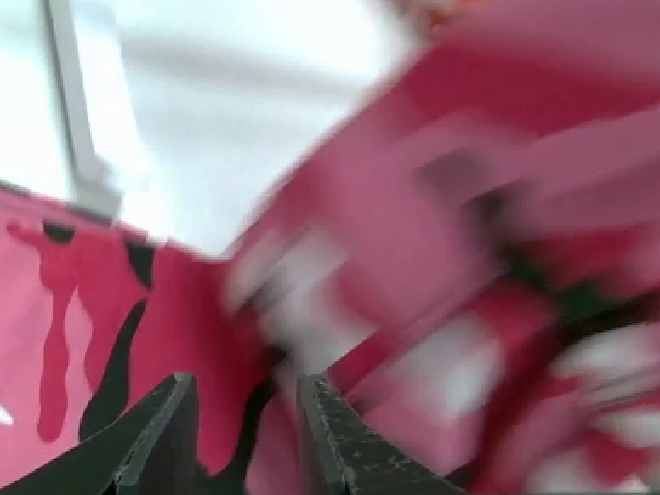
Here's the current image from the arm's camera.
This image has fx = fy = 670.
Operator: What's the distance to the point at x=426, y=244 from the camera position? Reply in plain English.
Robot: As far as I can tell, the point at x=426, y=244 is 0.275 m from the camera.
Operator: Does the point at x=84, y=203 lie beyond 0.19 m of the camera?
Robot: Yes.
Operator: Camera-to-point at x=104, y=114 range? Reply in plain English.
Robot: From the lens, the point at x=104, y=114 is about 0.352 m away.
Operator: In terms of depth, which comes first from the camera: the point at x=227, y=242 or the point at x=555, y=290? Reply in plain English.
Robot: Between the point at x=227, y=242 and the point at x=555, y=290, the one closer to the camera is the point at x=555, y=290.
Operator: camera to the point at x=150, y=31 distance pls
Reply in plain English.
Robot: In camera coordinates, the point at x=150, y=31 has a depth of 0.422 m.
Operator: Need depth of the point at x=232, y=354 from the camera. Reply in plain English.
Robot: The point at x=232, y=354 sits 0.369 m from the camera.
